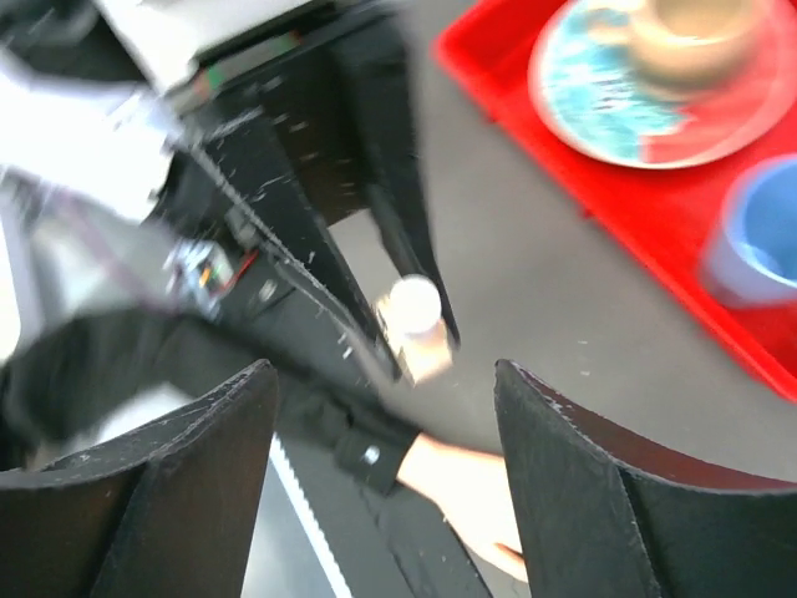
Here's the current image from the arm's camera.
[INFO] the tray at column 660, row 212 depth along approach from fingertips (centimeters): 27.2
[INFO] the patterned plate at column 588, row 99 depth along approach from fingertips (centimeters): 38.0
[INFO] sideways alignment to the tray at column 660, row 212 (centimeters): right 24.8
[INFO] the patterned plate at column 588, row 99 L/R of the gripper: right
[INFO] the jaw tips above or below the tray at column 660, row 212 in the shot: below
